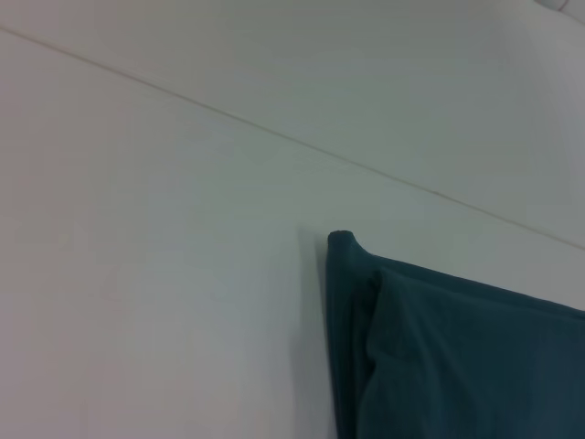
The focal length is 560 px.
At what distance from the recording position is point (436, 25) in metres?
0.610

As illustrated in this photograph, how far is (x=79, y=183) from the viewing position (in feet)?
0.827

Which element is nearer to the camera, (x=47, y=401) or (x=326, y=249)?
(x=47, y=401)

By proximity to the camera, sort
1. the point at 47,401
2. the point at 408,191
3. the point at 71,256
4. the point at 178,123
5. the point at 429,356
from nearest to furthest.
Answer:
the point at 47,401
the point at 71,256
the point at 429,356
the point at 178,123
the point at 408,191

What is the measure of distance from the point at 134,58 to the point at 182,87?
0.106 feet

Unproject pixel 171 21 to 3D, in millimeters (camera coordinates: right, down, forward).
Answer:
(-77, -136, 376)

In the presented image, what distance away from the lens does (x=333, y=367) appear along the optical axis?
24.5cm

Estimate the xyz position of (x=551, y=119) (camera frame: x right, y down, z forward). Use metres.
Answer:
(0.271, -0.107, 0.576)

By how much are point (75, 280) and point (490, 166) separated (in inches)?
13.31

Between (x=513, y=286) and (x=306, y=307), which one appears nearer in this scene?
(x=306, y=307)

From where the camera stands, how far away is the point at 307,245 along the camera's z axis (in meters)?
0.292

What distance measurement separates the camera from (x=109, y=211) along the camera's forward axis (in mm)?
249

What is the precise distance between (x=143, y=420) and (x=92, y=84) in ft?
0.605

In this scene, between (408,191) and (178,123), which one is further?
(408,191)

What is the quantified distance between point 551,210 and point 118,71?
334mm

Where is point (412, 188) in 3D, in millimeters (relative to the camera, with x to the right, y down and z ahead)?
(84, -23, 372)

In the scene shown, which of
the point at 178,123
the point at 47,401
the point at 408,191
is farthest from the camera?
the point at 408,191

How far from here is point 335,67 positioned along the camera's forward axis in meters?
0.440

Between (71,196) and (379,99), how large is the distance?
268 mm

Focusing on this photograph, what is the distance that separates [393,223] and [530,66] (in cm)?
43.2

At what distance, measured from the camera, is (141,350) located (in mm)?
212

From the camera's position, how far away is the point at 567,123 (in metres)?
0.587

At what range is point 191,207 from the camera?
27.3 cm
